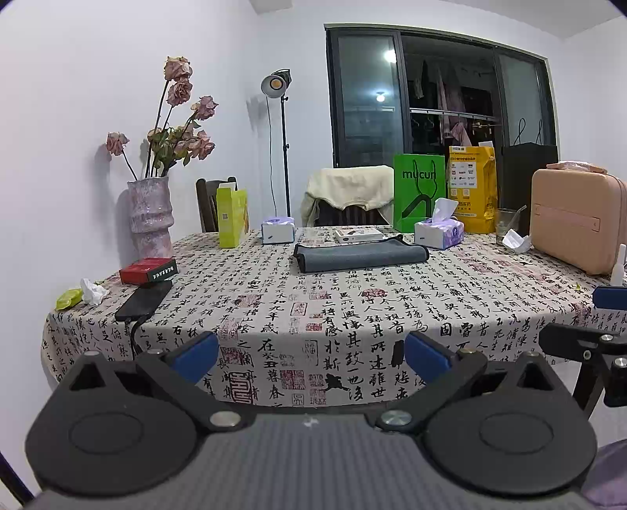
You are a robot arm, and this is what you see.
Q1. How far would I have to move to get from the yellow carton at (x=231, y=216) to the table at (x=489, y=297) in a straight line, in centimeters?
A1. 71.0 cm

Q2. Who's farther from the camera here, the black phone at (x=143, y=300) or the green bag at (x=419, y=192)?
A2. the green bag

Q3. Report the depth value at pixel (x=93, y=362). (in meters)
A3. 0.071 m

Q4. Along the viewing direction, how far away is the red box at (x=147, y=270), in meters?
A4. 0.566 m

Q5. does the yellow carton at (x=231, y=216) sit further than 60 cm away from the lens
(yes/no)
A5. yes

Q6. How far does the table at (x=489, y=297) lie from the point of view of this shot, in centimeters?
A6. 42.7 cm

